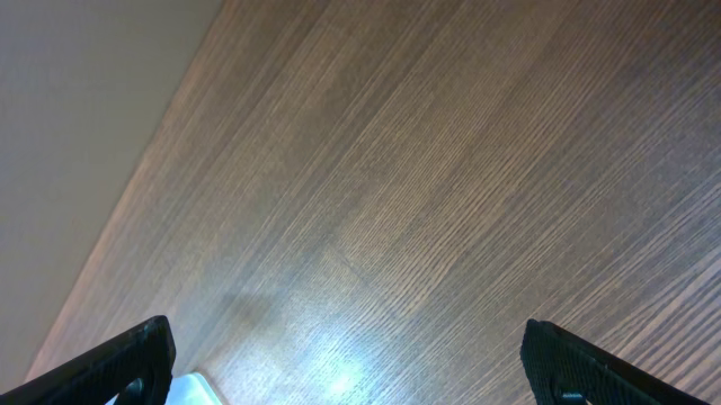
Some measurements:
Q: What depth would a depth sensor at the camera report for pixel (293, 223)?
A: It's about 0.367 m away.
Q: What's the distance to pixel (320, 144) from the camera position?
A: 0.361 m or so.
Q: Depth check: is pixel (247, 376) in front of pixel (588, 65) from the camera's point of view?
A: no
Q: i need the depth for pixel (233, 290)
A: Roughly 0.393 m.
